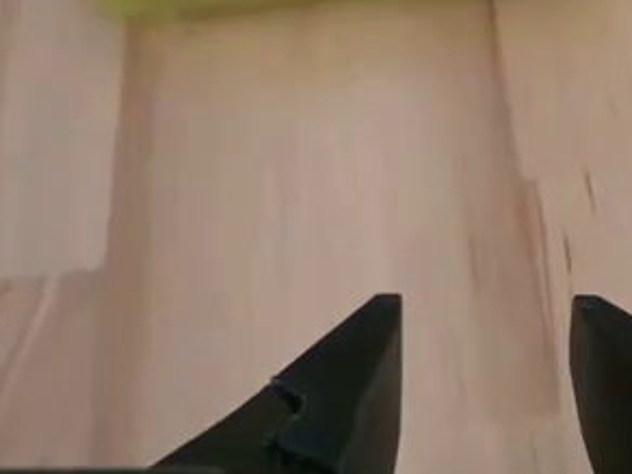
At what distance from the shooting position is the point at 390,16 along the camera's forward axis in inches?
9.93

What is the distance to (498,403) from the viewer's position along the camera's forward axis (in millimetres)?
198

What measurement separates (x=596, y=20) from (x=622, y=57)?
18mm

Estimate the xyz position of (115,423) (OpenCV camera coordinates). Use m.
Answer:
(-0.058, 0.055, 0.223)

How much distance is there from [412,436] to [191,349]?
73mm

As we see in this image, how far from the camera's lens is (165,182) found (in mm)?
249

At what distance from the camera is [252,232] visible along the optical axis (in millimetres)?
235

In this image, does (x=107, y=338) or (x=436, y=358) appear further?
(x=107, y=338)

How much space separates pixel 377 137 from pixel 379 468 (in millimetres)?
166

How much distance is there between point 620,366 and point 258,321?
0.153 meters

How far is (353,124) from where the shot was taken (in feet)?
0.788

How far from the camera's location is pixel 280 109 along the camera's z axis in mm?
249

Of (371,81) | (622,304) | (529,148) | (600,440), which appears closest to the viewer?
(600,440)

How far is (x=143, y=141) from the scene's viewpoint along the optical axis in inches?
10.10

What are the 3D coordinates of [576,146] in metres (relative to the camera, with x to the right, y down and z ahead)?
(0.085, -0.030, 0.219)

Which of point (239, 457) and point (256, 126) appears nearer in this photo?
point (239, 457)

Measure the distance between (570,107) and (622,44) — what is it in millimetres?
31

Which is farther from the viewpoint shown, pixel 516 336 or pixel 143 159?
pixel 143 159

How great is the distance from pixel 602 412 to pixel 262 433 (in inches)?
1.85

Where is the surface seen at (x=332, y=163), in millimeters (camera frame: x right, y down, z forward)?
(6, -25, 237)

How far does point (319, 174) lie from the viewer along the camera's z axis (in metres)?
0.237

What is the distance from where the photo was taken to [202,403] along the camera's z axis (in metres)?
0.219

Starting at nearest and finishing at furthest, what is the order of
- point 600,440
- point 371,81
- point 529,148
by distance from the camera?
1. point 600,440
2. point 529,148
3. point 371,81
